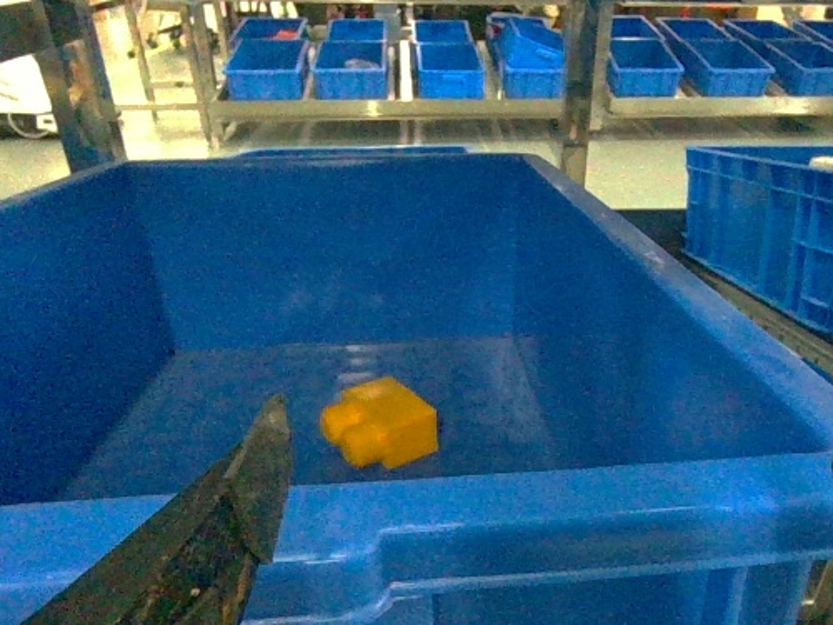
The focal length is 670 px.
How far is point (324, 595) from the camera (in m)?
0.122
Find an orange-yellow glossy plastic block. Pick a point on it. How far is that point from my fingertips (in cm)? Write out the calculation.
Where the fingertips would meet: at (559, 459), depth: about 10.0 cm
Orange-yellow glossy plastic block: at (380, 422), depth: about 41.8 cm
Ahead = object depth - fingertip depth = 41.8 - 10.0 = 31.8 cm
Right of the fingertips: about -8.4 cm
Down from the fingertips: about 4.9 cm
Straight-line distance = sqrt(ahead^2 + right^2 + down^2) = sqrt(31.8^2 + (-8.4)^2 + 4.9^2) = 33.3 cm
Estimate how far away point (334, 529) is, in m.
0.126
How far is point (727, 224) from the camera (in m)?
0.880
